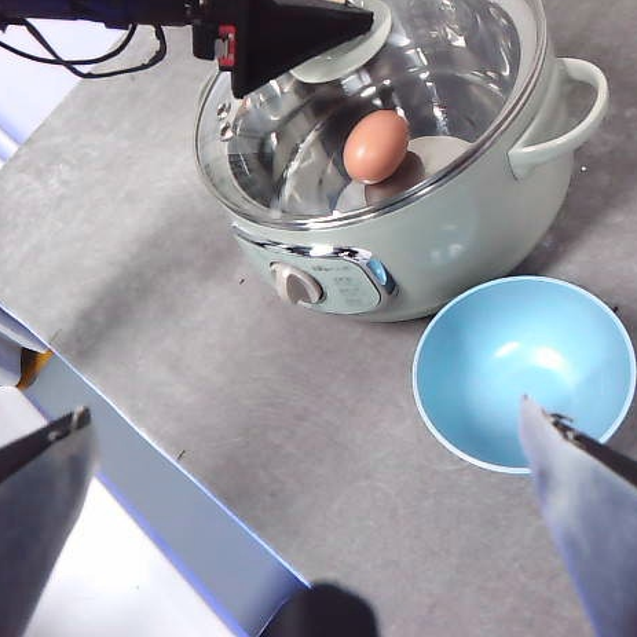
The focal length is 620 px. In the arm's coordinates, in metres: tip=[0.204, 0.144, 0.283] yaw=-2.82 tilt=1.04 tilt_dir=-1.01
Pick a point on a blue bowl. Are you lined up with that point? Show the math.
Blue bowl: at (524, 370)
Going straight down, the gripper lands at: (492, 625)
Offset right in the image ≈ 0.045 m
Offset up in the image ≈ 0.140 m
Image right, in the arm's axes = (cos(yaw), sin(yaw)) = (cos(-2.82), sin(-2.82)) = (-0.949, -0.316)
Image up, in the arm's axes = (-sin(yaw), cos(yaw)) = (0.316, -0.949)
Move = offset right × image right + offset up × image up = 0.045 × (-0.949, -0.316) + 0.140 × (0.316, -0.949) = (0.002, -0.147) m
New position = tip + move = (0.204, 0.144) + (0.002, -0.147) = (0.206, -0.003) m
Length of the move = √(0.002² + (-0.147)²) = 0.147 m
Lined up (within 0.02 m)? 0.147 ≥ 0.02, so no
